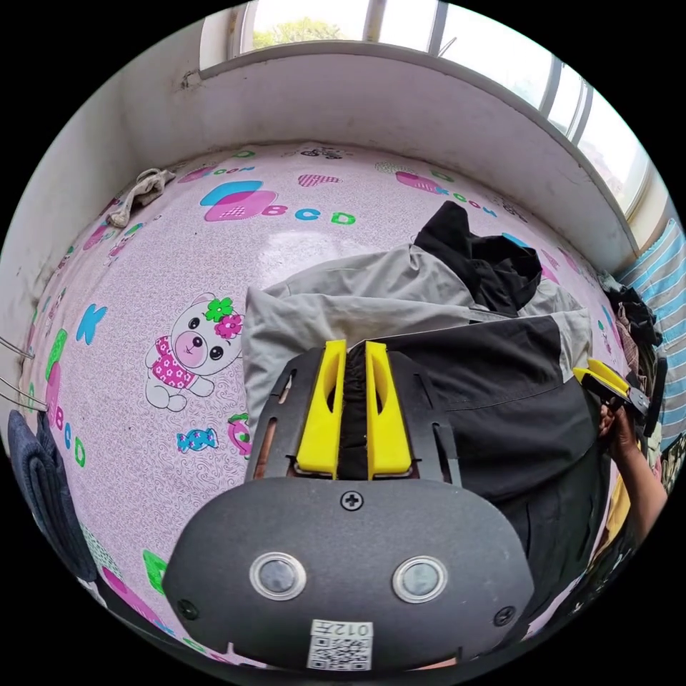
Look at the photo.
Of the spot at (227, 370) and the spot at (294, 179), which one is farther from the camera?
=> The spot at (294, 179)
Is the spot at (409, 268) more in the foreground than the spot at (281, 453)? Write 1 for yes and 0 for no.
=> 0
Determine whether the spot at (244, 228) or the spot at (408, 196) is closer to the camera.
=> The spot at (244, 228)
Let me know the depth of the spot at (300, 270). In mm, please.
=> Approx. 225 mm
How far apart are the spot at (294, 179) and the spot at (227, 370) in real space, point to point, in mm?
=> Approx. 432 mm
